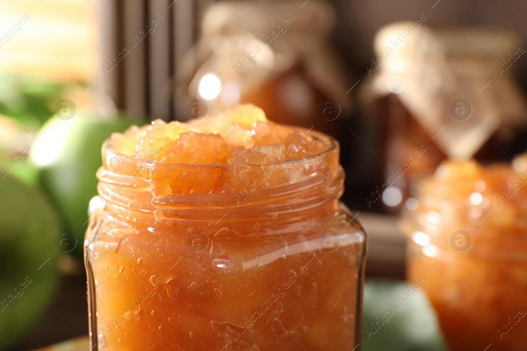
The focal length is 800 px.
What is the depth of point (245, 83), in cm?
42.5
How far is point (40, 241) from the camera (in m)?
0.296
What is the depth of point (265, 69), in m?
0.424
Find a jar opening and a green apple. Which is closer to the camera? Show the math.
Jar opening: at (221, 185), depth ≈ 20.1 cm
Green apple: at (73, 164), depth ≈ 36.6 cm
Compare the depths: 20.1 < 36.6
Closer to the camera: jar opening
